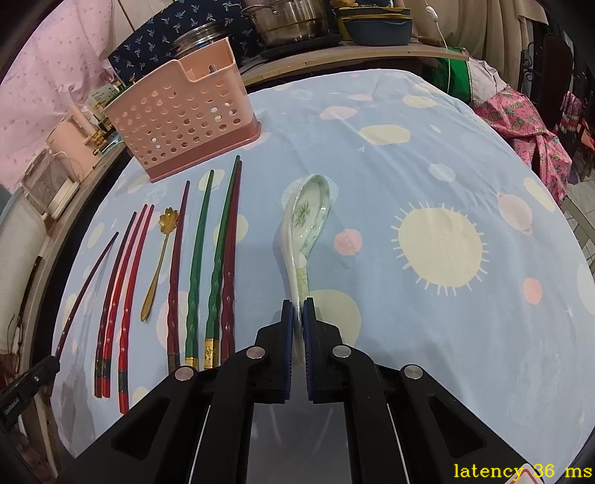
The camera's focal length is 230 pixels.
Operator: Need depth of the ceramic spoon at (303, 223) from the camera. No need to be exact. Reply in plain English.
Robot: Depth: 0.16 m.
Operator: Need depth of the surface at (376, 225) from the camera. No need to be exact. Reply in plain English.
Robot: Depth: 0.15 m.
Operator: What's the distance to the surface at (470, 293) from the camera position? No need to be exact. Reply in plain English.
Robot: Roughly 0.11 m from the viewpoint.
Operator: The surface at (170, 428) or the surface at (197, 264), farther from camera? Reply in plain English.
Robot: The surface at (197, 264).
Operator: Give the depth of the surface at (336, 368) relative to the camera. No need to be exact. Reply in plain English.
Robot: I'd say 0.07 m.
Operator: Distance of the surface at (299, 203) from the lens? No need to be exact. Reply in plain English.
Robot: About 0.16 m from the camera.
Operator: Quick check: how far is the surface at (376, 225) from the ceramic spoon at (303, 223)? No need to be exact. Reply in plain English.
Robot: ~0.05 m
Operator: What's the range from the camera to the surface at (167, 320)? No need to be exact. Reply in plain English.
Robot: Somewhere near 0.15 m.
